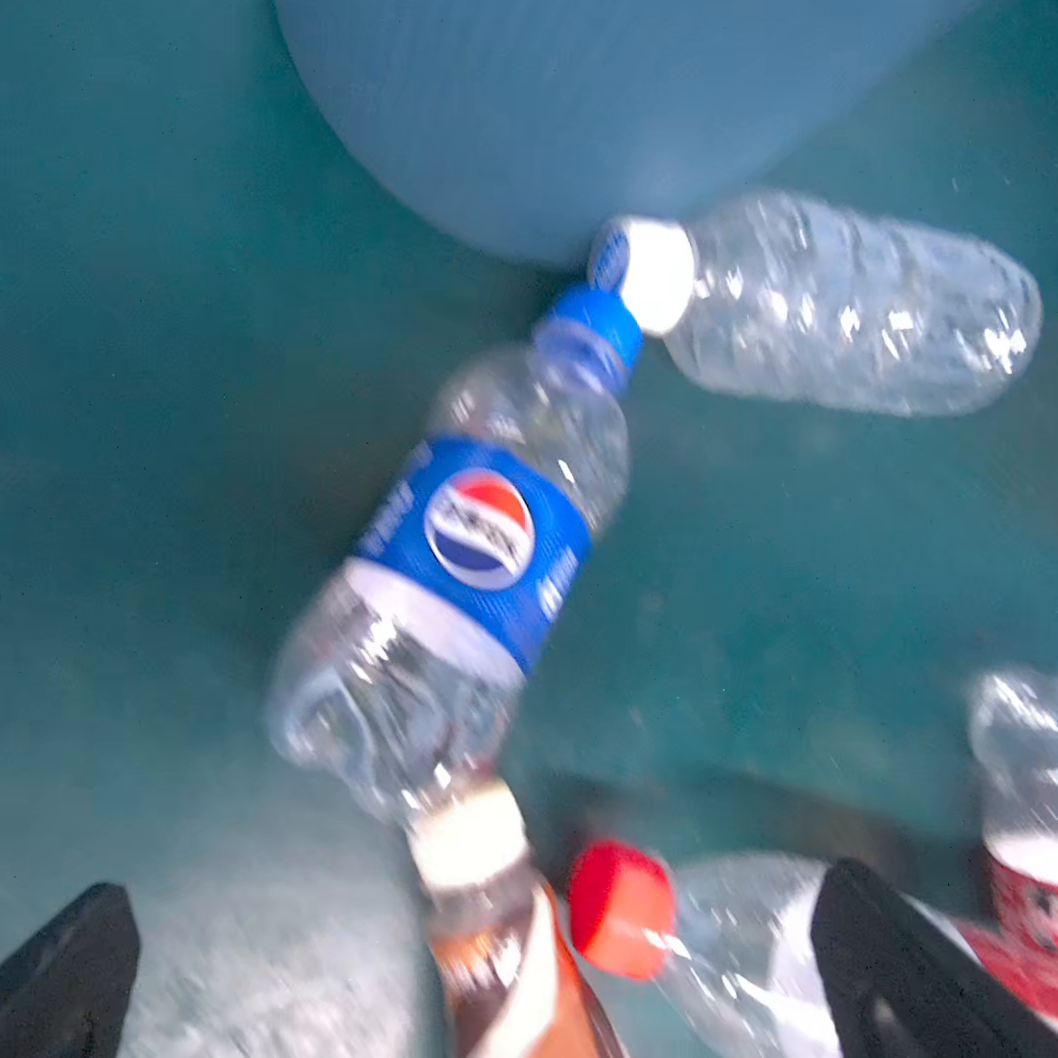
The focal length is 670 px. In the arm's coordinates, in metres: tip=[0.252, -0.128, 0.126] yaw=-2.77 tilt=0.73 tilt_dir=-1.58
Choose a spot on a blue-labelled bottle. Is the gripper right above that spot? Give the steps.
Blue-labelled bottle: at (407, 655)
Going straight down, the gripper lands at: (361, 799)
Error right in the image ≈ 0.008 m
Error up in the image ≈ 0.031 m
Image right, in the arm's axes = (cos(yaw), sin(yaw)) = (cos(-2.77), sin(-2.77)) = (-0.932, -0.363)
Image up, in the arm's axes = (-sin(yaw), cos(yaw)) = (0.363, -0.932)
Move = error right * image right + error up * image up = 0.008 * (-0.932, -0.363) + 0.031 * (0.363, -0.932) = (0.004, -0.032) m
Target = tip + move = (0.252, -0.128) + (0.004, -0.032) = (0.256, -0.160) m
Length of the move = sqrt(0.004^2 + (-0.032)^2) = 0.032 m
Lined up (within 0.02 m)? 0.032 >= 0.02, so no
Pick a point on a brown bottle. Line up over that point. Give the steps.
Brown bottle: at (520, 1005)
Going straight down, the gripper lands at: (361, 799)
Error right in the image ≈ 0.047 m
Error up in the image ≈ -0.054 m
Image right, in the arm's axes = (cos(yaw), sin(yaw)) = (cos(-2.77), sin(-2.77)) = (-0.932, -0.363)
Image up, in the arm's axes = (-sin(yaw), cos(yaw)) = (0.363, -0.932)
Move = error right * image right + error up * image up = 0.047 * (-0.932, -0.363) + (-0.054) * (0.363, -0.932) = (-0.063, 0.033) m
Target = tip + move = (0.252, -0.128) + (-0.063, 0.033) = (0.189, -0.095) m
Length of the move = sqrt((-0.063)^2 + 0.033^2) = 0.071 m
Lined up before moving (within 0.02 m)? 0.071 >= 0.02, so no
